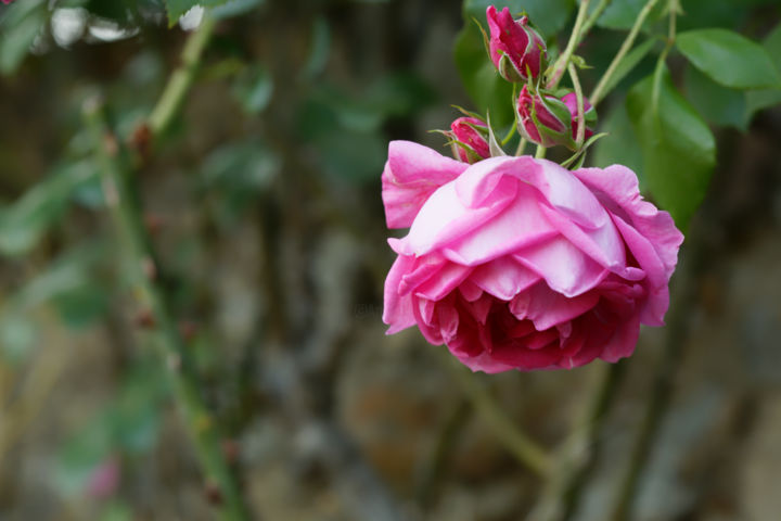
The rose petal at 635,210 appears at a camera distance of 308 mm.
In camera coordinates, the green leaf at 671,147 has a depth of 359 mm.
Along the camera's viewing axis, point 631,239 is 303 mm out.
